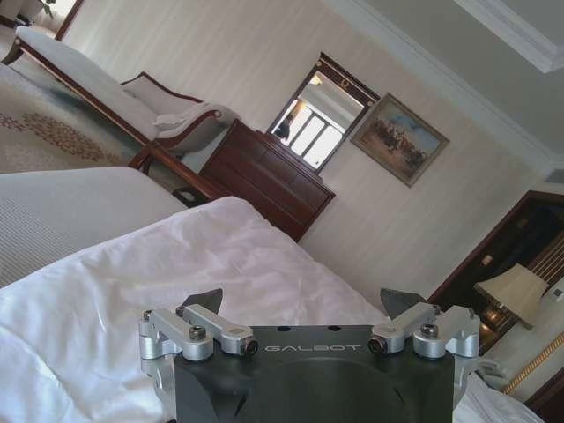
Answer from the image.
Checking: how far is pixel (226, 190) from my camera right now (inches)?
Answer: 131.7 inches.
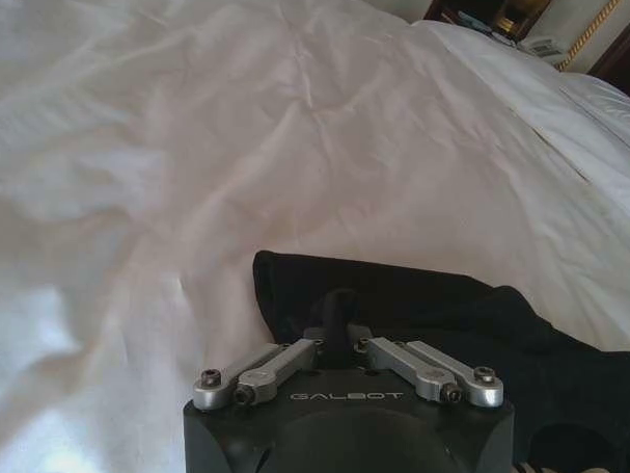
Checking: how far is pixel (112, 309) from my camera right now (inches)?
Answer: 10.0 inches.
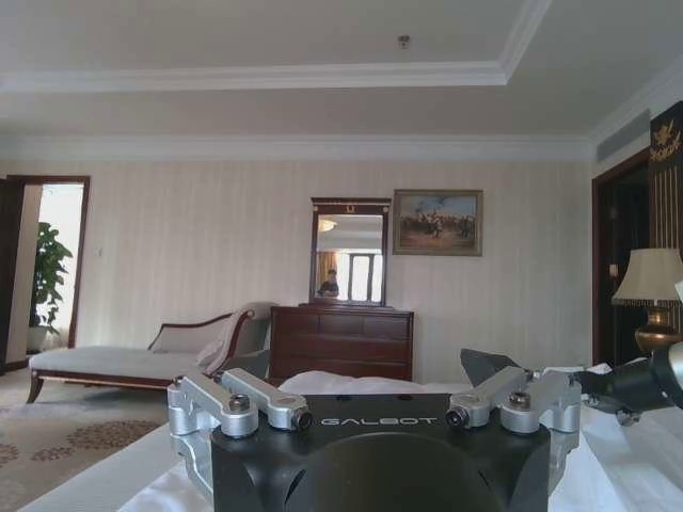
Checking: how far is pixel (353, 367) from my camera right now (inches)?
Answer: 133.1 inches.
